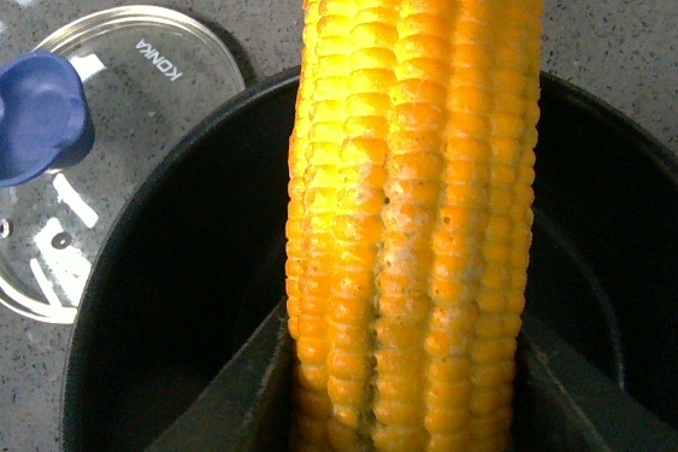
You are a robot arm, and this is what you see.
gripper tip distance to the blue knob at (37,129) ... 18 cm
